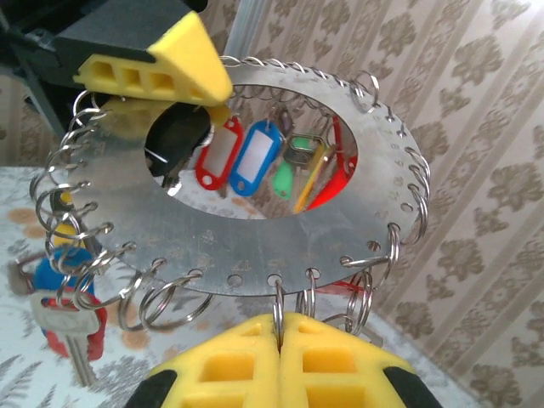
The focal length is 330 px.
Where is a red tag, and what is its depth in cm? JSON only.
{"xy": [218, 156], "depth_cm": 16.6}
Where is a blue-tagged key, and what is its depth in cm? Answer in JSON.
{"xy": [261, 146], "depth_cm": 16.5}
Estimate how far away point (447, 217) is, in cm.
53.9
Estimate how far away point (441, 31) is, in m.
0.53
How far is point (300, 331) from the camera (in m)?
0.08
